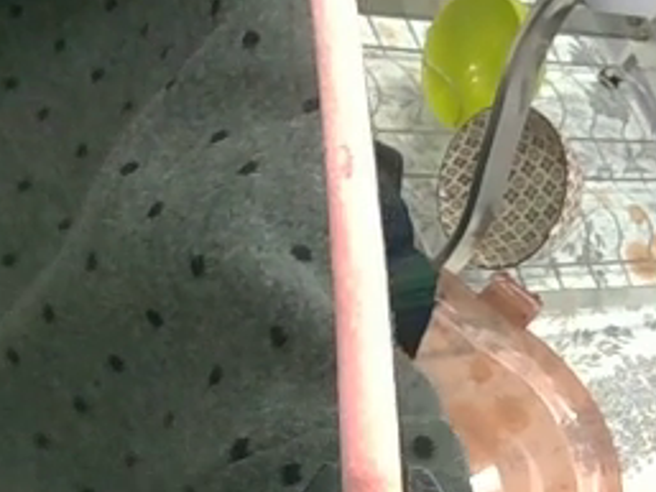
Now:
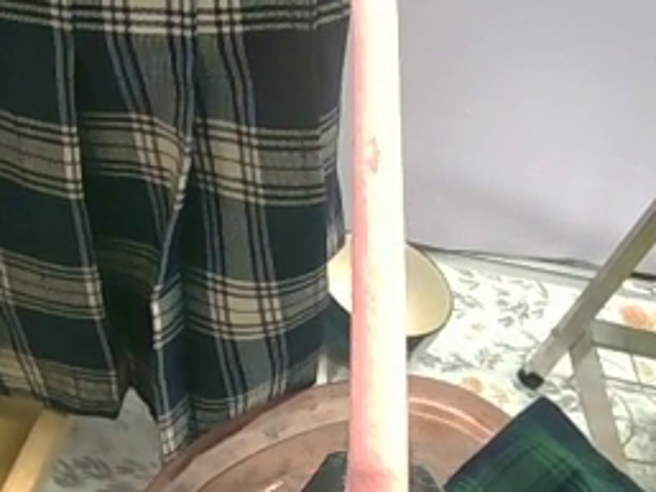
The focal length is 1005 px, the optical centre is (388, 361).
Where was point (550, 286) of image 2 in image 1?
out of view
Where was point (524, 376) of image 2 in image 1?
hidden
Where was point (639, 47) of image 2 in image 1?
out of view
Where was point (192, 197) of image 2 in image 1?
out of view
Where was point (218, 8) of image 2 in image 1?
out of view
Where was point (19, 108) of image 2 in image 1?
out of view
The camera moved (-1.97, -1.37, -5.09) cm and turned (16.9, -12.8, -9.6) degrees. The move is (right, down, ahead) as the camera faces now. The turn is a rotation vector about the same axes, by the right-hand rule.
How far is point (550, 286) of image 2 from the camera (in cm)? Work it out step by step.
Same point in image 1: out of view, so can't triangulate
Estimated depth ≈ 98.0 cm
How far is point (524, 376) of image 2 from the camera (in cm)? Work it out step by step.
Same point in image 1: hidden, so can't triangulate
Estimated depth ≈ 87.5 cm
